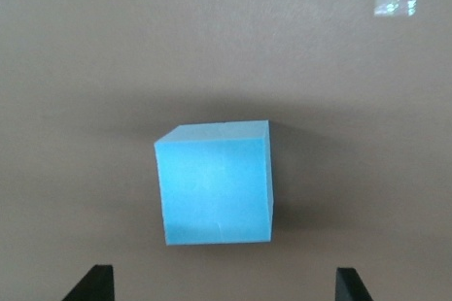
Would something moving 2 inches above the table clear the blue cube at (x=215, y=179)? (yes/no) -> No
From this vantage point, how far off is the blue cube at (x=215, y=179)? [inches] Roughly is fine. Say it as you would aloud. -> Eight inches
